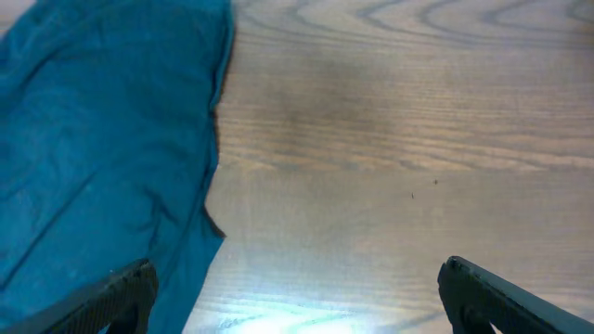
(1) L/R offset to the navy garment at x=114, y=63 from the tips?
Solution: Probably 22.2 cm to the left.
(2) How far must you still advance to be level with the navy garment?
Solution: About 30.5 cm.
